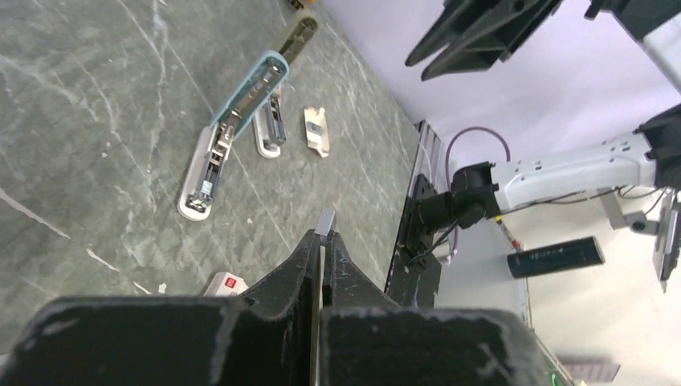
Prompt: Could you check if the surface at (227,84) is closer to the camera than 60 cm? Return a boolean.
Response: true

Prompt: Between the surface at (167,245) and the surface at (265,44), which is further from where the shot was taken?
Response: the surface at (265,44)

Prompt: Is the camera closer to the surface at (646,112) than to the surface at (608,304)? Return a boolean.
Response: true

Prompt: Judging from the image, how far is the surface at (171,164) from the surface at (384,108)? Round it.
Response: 47 cm

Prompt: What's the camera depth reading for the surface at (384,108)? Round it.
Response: 70 cm

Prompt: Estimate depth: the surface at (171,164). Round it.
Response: 33 cm

